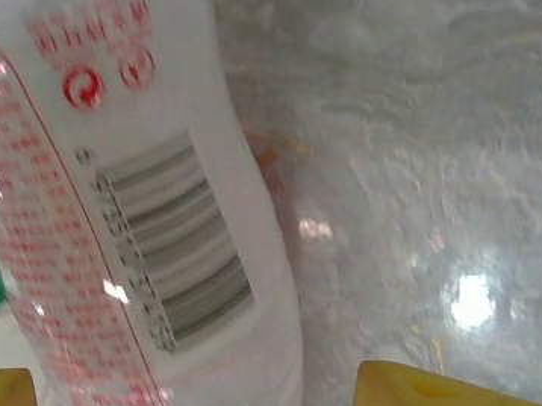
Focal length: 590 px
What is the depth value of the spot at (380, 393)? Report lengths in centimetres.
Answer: 8.7 centimetres
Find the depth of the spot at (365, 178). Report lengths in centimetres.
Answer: 14.4 centimetres
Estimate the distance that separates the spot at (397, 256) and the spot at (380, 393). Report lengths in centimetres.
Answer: 6.8 centimetres
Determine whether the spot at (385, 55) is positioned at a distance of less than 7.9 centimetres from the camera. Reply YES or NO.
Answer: NO
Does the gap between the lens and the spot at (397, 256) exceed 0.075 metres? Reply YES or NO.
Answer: YES
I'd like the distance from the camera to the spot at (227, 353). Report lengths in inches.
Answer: 4.2 inches
